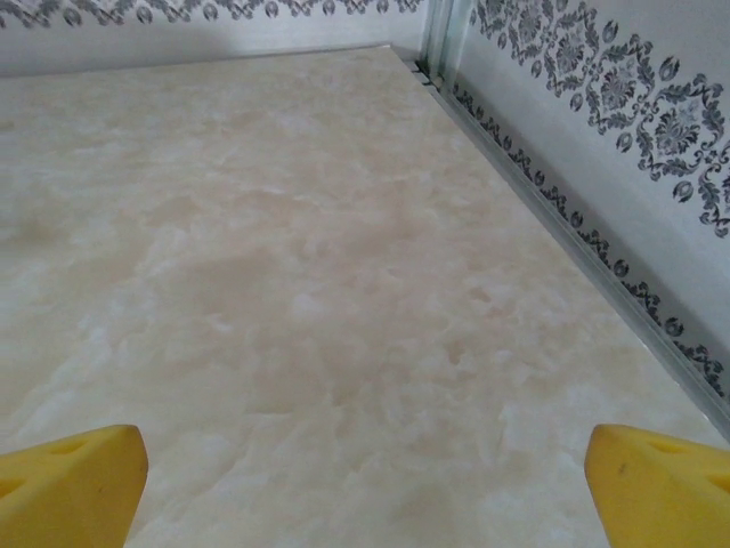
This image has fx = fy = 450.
Which one is deeper in the image, the point at (x=142, y=158) or the point at (x=211, y=430)?
a) the point at (x=142, y=158)
b) the point at (x=211, y=430)
-> a)
Which one is deeper in the image, the point at (x=252, y=296) or the point at (x=398, y=516)?
a) the point at (x=252, y=296)
b) the point at (x=398, y=516)
-> a)
Which one is deeper in the image, the point at (x=35, y=77) or the point at (x=69, y=216)?
a) the point at (x=35, y=77)
b) the point at (x=69, y=216)
-> a)
Tell me the distance from the viewpoint to the point at (x=364, y=488).
a) 76.1 centimetres
b) 146.7 centimetres
c) 20.5 centimetres
d) 39.5 centimetres
-> c)
How distant is the point at (x=364, y=488) from the point at (x=211, y=430)?
a) 25.7 centimetres
b) 7.8 centimetres
c) 14.2 centimetres
-> b)
